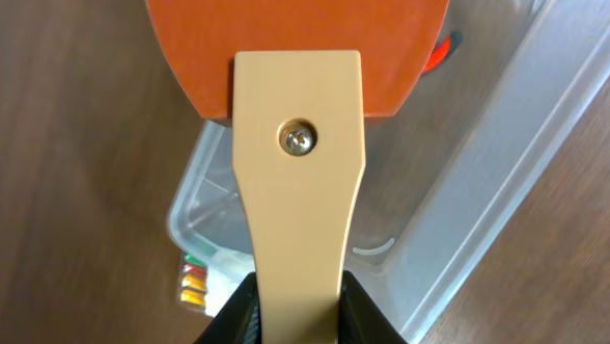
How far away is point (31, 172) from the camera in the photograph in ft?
1.190

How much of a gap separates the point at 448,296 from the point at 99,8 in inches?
16.83

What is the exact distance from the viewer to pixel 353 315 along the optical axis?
6.8 cm

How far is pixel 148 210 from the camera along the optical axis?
1.135 feet

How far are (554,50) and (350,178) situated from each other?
279 mm

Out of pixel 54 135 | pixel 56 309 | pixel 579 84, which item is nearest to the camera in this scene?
pixel 579 84

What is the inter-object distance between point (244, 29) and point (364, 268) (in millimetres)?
280

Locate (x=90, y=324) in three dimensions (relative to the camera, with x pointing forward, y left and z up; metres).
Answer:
(0.385, 0.247, -0.176)

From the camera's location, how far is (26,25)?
33.3 centimetres

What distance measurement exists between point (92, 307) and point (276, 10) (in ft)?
1.404

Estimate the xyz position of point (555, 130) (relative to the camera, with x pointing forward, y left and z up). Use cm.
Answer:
(27.3, -20.4, 3.4)

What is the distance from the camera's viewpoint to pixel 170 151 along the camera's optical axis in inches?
13.02

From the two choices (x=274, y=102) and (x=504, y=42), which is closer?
(x=274, y=102)

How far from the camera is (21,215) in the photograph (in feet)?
1.232

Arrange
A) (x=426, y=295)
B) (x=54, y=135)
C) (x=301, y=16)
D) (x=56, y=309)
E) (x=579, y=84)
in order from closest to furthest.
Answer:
(x=301, y=16)
(x=579, y=84)
(x=426, y=295)
(x=54, y=135)
(x=56, y=309)

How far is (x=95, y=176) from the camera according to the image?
350mm

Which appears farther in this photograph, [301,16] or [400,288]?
[400,288]

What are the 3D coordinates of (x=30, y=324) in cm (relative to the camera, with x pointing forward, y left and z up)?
(40.1, 33.0, -18.4)

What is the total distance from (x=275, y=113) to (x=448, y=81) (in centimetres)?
24.4

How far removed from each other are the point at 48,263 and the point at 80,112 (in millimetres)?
182

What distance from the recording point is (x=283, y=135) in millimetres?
80

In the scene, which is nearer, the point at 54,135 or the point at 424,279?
the point at 424,279

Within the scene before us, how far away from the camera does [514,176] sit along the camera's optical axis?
284mm
